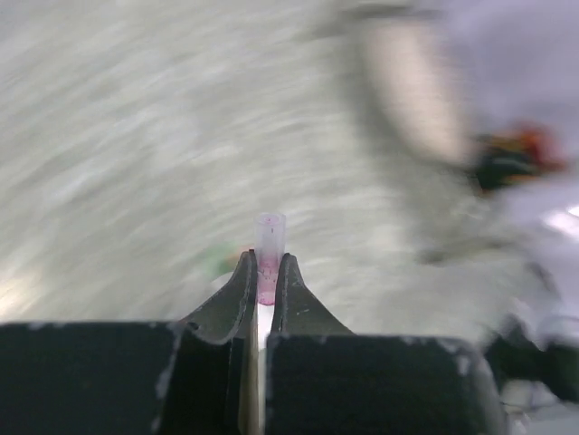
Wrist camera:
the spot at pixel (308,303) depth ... 9.4 cm.
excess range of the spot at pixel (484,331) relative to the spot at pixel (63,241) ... 30.1 cm.
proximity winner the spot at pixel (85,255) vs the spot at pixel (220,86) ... The spot at pixel (85,255).
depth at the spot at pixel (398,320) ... 47.7 cm.
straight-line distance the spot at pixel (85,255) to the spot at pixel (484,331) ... 59.6 cm.
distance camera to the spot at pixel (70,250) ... 28.5 cm.
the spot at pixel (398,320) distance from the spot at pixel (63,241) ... 40.1 cm.
